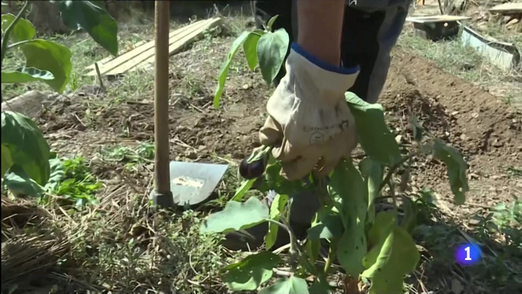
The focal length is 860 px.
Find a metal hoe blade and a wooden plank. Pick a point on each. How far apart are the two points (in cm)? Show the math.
Metal hoe blade: pixel (194, 181), depth ≈ 214.7 cm
Wooden plank: pixel (149, 48), depth ≈ 390.8 cm
Gap across the image ≈ 63.3 cm
Depth gap = 390.8 − 214.7 = 176.1 cm
Straight-line distance = √(gap across the image² + depth gap²) = √(63.3² + 176.1²) = 187.1 cm
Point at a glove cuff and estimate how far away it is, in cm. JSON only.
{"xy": [319, 74], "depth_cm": 149.7}
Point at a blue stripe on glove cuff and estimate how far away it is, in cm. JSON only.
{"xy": [323, 63], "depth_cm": 150.1}
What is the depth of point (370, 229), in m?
1.536
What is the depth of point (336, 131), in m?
1.540
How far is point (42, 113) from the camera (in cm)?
270.1
